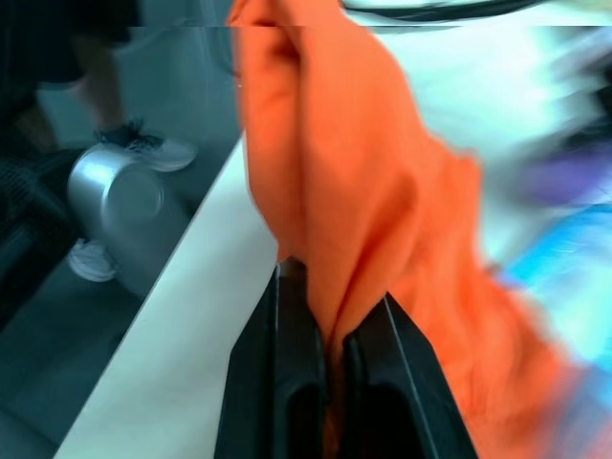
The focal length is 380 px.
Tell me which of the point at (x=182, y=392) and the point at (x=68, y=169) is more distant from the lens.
The point at (x=68, y=169)
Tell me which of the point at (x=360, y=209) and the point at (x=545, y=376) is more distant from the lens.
The point at (x=545, y=376)
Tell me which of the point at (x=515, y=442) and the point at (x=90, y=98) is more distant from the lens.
The point at (x=90, y=98)
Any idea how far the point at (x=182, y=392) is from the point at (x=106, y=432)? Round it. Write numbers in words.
Three centimetres
